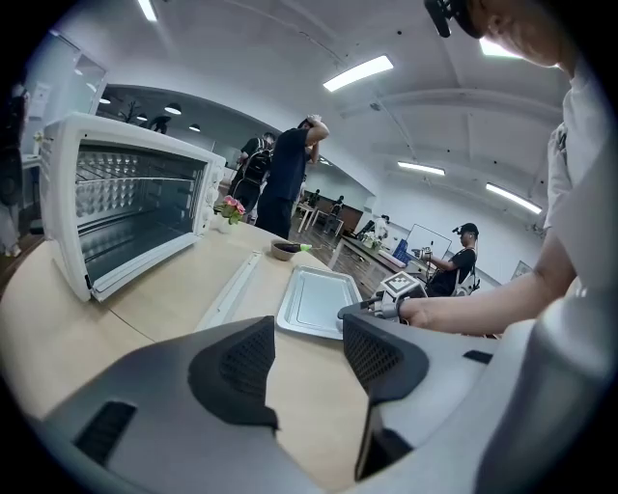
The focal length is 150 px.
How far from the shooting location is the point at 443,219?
128.38 inches

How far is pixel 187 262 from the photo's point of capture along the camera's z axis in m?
0.299

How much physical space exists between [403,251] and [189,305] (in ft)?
7.172

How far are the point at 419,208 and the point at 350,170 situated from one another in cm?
245.9

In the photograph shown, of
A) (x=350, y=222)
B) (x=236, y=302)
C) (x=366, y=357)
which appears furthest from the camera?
(x=350, y=222)

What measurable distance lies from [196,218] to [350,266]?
3.314 meters

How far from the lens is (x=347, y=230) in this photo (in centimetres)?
541.6

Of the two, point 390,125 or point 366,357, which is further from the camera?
point 390,125

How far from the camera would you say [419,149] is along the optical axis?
2722 millimetres

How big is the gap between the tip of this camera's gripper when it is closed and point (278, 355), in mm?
176

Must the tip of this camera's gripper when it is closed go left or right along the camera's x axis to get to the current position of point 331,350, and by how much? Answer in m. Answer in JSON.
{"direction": "right", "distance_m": 0.035}

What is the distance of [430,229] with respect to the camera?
3527 mm

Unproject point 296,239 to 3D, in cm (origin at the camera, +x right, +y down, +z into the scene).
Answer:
(-32.3, -18.7, 349.2)

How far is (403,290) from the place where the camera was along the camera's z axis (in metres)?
0.258

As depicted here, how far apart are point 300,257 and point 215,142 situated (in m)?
4.030

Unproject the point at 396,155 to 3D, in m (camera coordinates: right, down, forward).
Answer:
(2.477, -2.647, 3.414)

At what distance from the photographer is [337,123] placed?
2.963m

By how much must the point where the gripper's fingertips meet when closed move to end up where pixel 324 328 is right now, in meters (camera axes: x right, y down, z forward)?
(0.027, 0.141, 0.210)

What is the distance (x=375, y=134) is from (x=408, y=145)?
1030 millimetres

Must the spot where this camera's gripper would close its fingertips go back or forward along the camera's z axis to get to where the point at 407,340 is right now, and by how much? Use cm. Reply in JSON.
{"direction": "back", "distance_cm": 5.9}

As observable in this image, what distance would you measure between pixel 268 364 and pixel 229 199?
0.569m

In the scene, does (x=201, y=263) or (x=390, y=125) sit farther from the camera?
(x=390, y=125)

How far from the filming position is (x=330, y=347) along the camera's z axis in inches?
10.36

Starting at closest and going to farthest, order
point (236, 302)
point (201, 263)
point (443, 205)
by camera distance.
1. point (236, 302)
2. point (201, 263)
3. point (443, 205)

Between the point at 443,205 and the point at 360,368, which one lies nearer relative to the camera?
the point at 360,368

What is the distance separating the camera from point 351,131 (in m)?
3.192

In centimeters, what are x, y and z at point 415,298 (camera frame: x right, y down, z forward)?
(21.3, 10.4, 24.7)
